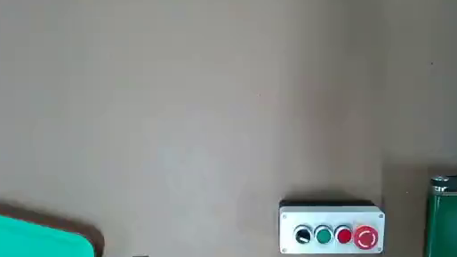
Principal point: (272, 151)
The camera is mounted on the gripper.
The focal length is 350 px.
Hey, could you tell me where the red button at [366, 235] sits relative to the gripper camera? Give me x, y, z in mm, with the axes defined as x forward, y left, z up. (546, -149, -133)
